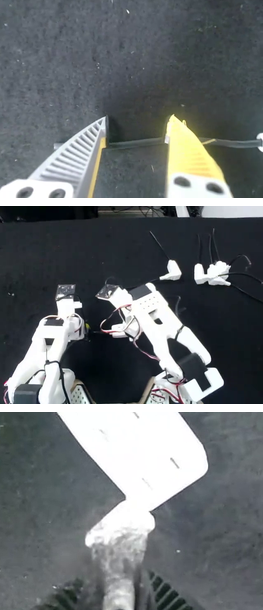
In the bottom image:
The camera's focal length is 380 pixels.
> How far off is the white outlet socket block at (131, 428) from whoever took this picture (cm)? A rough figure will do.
14 centimetres
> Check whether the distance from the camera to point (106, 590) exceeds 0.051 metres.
yes
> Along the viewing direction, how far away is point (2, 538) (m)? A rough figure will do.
0.18 metres
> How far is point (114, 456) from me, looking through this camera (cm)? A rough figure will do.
15 centimetres
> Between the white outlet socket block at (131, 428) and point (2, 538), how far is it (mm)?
82 millimetres
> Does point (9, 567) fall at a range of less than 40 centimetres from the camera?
yes
